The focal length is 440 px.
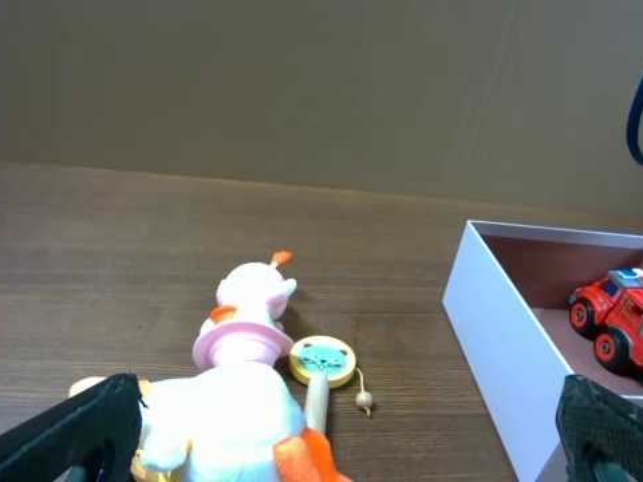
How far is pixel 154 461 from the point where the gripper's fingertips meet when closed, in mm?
129

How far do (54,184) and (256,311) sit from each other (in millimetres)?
391

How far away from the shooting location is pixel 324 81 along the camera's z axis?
558mm

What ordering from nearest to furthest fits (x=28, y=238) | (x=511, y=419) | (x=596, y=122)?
(x=511, y=419)
(x=28, y=238)
(x=596, y=122)

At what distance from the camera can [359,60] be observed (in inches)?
21.52

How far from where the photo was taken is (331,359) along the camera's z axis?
1.067 ft

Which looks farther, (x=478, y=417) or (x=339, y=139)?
(x=339, y=139)

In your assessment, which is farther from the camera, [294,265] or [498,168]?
[498,168]

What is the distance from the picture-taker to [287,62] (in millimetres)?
545

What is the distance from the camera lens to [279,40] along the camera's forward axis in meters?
0.532

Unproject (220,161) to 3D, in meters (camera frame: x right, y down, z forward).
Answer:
(-0.138, -0.110, 0.609)

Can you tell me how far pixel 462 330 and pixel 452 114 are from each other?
1.111 ft

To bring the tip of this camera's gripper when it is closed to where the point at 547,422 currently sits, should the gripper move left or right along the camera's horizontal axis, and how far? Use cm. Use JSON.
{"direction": "right", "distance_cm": 12.1}

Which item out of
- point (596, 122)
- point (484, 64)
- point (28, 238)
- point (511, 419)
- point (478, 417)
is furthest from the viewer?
point (596, 122)

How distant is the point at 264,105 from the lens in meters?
0.572

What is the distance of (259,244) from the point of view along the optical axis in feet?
1.569

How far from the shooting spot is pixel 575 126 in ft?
1.964

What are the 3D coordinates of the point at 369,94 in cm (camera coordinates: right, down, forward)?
(6.3, -19.3, 56.8)

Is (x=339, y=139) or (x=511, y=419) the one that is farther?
(x=339, y=139)

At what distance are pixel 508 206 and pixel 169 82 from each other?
50.3 cm

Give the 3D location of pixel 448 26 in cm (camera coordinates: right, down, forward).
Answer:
(15.7, -26.6, 52.6)

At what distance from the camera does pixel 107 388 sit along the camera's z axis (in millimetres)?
86

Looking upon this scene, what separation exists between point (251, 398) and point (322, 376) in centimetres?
10.7

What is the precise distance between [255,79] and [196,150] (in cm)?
12.7

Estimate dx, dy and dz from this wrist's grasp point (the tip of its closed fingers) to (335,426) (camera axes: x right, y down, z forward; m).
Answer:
(0.004, 0.089, 0.192)

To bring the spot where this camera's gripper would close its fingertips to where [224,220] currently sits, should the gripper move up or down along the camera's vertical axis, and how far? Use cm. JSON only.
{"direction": "up", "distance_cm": 5.8}
